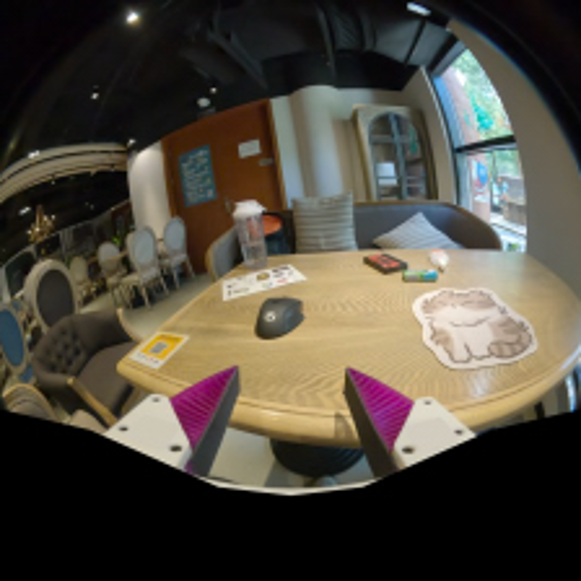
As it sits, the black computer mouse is thirty-seven millimetres tall.
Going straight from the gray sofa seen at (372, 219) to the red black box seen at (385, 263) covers one thousand sixty millimetres.
